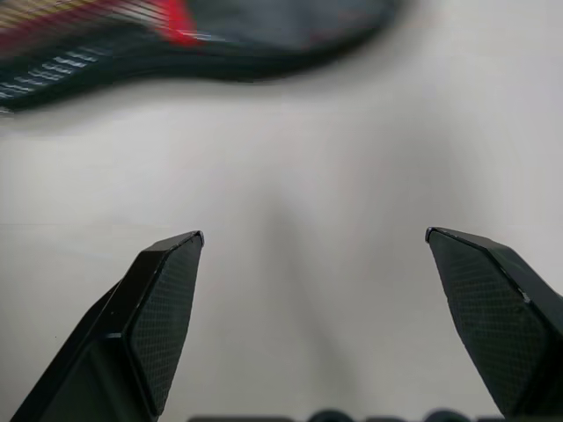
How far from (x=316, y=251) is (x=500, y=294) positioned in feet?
0.348

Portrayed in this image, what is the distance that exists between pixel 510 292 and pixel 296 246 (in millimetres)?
113

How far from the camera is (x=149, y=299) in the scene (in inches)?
2.60

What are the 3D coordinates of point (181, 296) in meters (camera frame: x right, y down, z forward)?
(-0.023, 0.021, 0.084)

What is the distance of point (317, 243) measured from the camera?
17.4 cm

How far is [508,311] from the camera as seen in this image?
67 mm

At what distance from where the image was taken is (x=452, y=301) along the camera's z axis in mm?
91

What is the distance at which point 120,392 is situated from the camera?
0.204 ft

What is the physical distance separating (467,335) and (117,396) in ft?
0.256

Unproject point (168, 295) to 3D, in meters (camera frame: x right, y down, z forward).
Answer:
(-0.023, 0.018, 0.075)

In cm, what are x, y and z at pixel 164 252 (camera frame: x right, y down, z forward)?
(-2.5, 1.0, 7.8)

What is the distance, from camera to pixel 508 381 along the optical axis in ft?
0.223

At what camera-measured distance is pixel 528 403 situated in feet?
0.206

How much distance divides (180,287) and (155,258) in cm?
1.2

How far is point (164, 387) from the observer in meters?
0.073

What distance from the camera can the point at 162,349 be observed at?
71 mm
